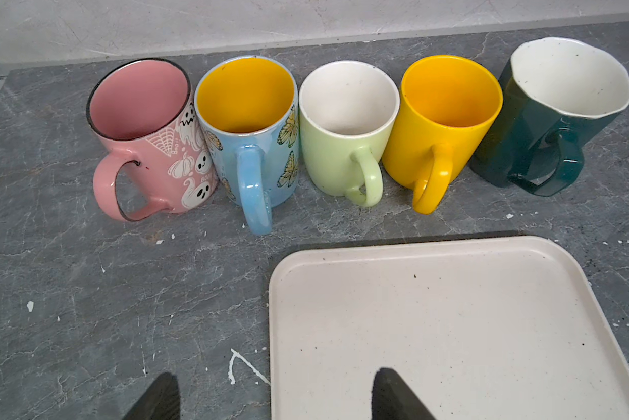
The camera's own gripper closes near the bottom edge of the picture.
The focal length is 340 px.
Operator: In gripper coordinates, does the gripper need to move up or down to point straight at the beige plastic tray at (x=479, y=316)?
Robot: down
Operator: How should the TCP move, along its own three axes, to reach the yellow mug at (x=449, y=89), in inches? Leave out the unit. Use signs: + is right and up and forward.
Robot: (6.6, 1.3, 10.4)
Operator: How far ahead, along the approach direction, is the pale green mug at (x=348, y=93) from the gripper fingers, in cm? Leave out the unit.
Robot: 26.2
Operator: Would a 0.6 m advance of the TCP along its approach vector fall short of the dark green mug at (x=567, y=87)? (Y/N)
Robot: N.
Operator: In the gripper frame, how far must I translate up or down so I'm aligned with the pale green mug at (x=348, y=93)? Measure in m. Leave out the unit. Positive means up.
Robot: 0.029
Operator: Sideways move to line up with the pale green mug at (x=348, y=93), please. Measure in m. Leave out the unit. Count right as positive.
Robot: 0.071
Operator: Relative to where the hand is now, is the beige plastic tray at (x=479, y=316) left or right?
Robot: right
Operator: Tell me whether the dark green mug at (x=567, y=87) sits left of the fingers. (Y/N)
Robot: N.
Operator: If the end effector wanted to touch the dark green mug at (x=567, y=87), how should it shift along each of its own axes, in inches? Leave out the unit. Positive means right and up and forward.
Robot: (10.2, 1.5, 9.6)
